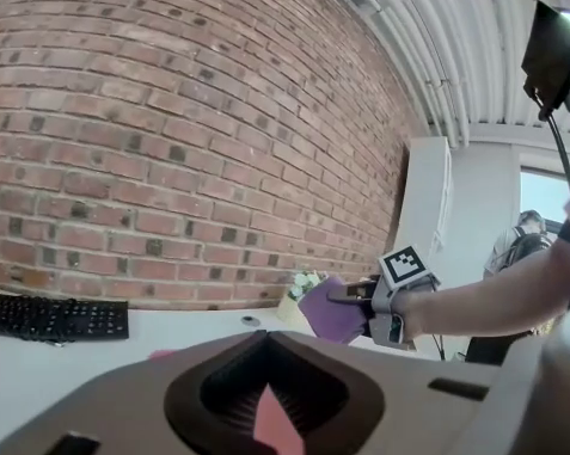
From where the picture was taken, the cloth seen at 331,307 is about 32.9 centimetres away.
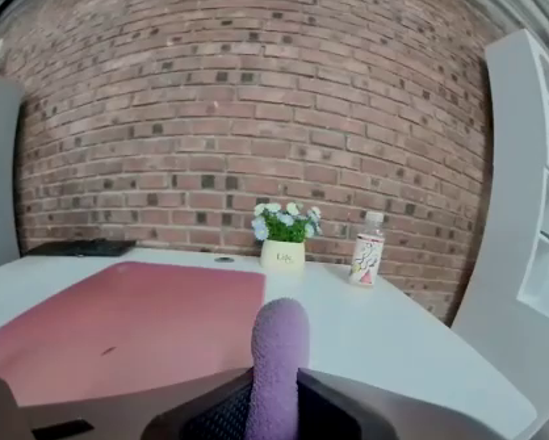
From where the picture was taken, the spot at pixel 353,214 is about 66.7 centimetres away.
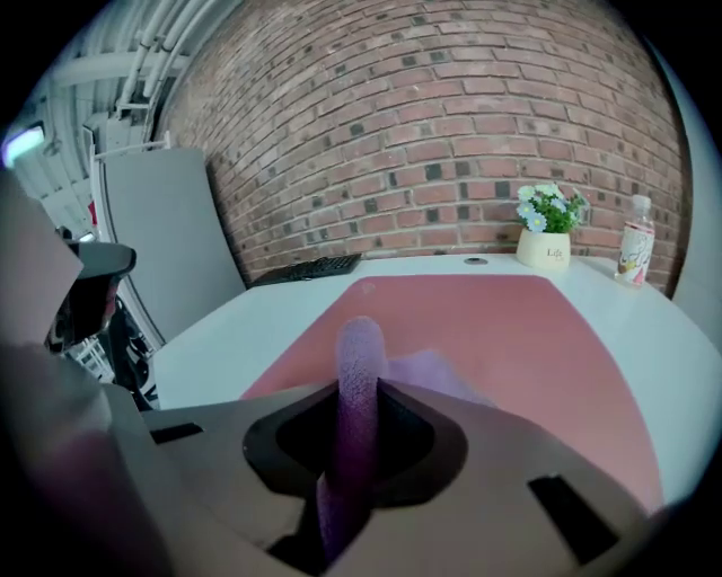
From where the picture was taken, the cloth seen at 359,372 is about 9.1 centimetres away.
